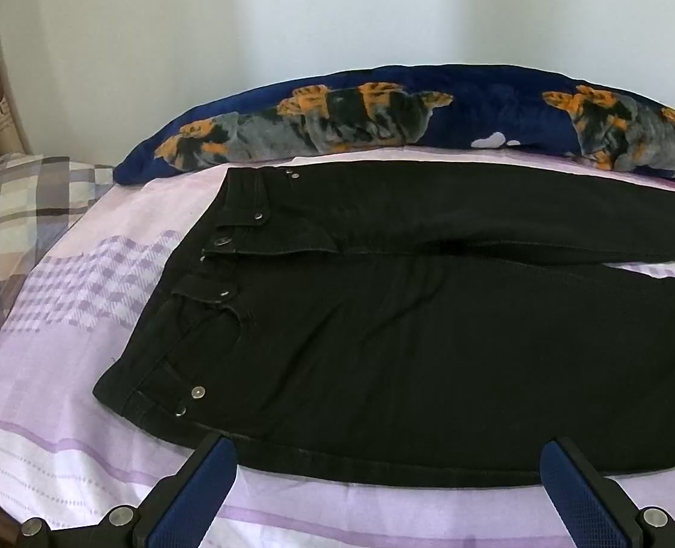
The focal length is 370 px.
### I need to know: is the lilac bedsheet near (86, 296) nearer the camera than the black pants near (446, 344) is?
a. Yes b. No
b. No

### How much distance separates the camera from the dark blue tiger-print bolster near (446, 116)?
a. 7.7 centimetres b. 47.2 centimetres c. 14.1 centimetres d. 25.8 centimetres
b. 47.2 centimetres

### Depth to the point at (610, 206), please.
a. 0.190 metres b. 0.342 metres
b. 0.342 metres

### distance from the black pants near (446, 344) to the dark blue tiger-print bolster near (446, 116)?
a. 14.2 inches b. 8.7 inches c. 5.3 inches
a. 14.2 inches

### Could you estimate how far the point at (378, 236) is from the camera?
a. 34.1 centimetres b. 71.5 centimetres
a. 34.1 centimetres

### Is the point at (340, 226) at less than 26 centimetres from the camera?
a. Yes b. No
b. No

